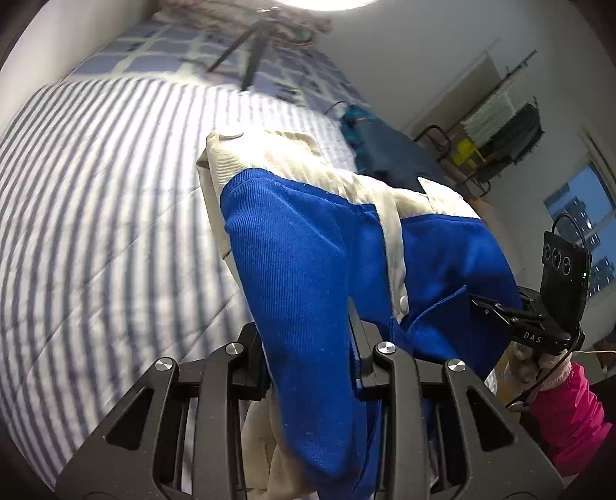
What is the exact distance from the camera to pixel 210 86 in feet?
1.143

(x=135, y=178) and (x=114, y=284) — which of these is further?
(x=135, y=178)

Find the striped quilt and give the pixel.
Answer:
[96, 231]

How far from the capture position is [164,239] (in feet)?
0.608

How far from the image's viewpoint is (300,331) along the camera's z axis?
69 millimetres

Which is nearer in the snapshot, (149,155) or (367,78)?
(149,155)

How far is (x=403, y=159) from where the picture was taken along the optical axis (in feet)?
1.456

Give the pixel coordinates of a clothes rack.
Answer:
(501, 127)

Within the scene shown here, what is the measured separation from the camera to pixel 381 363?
0.226 feet

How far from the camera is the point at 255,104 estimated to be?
38.0cm

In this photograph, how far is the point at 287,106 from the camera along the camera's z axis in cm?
43.5

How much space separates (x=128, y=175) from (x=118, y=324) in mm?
157

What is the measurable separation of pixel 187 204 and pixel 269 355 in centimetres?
19.8

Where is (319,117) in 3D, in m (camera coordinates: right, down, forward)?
(0.029, -0.293, 0.482)

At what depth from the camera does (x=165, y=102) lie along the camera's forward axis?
269mm

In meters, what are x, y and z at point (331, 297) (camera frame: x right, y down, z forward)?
(0.009, 0.018, 0.080)

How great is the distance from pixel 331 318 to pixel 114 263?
0.187m

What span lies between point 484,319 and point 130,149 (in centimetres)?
40.6

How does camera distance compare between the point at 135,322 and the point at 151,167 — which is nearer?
the point at 135,322
